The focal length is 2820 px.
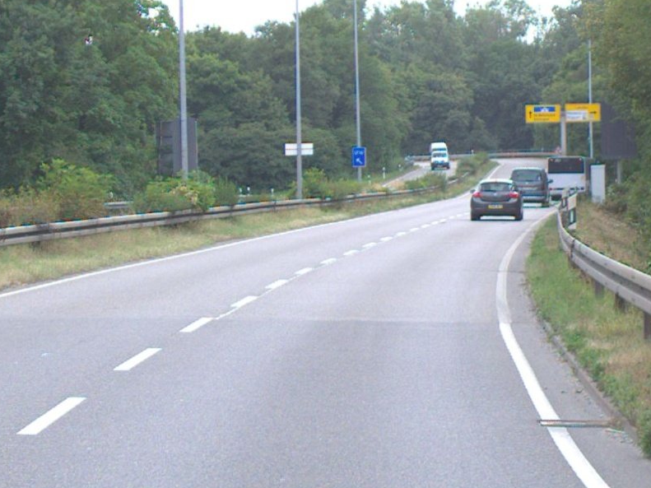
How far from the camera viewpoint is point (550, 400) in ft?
69.0

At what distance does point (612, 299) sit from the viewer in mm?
32299

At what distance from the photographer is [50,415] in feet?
61.9

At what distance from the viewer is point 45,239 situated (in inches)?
1938

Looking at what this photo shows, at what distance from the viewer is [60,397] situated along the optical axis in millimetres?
20586

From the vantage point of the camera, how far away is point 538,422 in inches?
760

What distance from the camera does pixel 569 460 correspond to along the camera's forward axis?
54.7 ft

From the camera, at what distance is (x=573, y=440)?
17927 millimetres

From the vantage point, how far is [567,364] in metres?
25.3
